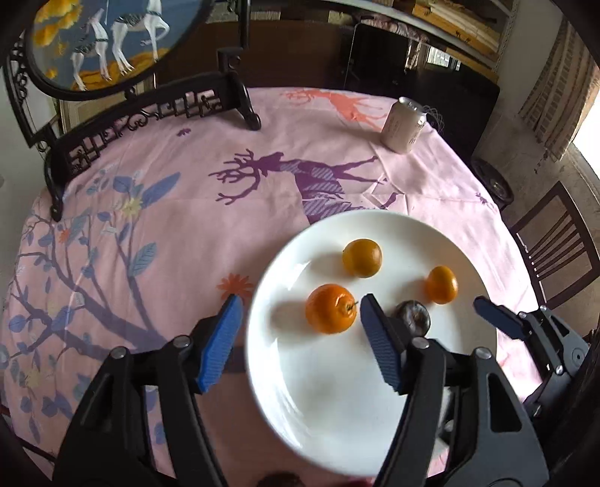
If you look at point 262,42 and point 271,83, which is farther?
point 271,83

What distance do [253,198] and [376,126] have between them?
1.006 ft

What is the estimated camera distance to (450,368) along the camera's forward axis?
2.44 inches

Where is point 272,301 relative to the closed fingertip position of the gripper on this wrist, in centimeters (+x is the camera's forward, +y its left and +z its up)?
(4.7, 2.1, -1.5)

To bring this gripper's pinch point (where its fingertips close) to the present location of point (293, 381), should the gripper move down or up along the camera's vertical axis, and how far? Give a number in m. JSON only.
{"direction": "down", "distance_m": 0.078}

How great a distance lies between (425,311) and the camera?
18.2 cm

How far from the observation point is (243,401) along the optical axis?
148 mm

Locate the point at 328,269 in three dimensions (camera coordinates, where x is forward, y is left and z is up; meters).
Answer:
(0.211, -0.026, -0.029)

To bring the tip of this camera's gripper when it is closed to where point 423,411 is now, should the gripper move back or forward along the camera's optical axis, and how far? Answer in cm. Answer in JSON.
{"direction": "back", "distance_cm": 8.8}

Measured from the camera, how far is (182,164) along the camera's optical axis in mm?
278

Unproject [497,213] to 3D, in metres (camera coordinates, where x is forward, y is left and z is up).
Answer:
(0.307, -0.365, 0.044)

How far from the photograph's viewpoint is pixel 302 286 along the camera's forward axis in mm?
197

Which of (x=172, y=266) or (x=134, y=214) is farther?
(x=134, y=214)

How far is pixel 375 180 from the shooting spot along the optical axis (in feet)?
0.995

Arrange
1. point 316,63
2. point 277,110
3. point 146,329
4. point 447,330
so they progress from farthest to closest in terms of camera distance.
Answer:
point 316,63
point 277,110
point 447,330
point 146,329

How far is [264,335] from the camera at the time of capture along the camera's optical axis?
0.161 metres

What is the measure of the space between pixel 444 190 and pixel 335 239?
0.229m

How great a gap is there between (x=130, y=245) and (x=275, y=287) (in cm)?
17.2

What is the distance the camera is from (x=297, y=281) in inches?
7.74

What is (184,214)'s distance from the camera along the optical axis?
23.1cm

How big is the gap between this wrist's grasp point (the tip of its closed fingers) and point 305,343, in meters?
0.070

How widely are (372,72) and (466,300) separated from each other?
2628mm

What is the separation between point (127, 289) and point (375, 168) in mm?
356

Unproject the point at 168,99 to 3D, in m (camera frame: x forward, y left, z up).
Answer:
(0.274, 0.210, 0.220)

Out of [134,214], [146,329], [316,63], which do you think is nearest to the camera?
[146,329]

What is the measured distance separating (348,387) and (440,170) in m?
0.374

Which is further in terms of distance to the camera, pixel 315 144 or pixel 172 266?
pixel 315 144
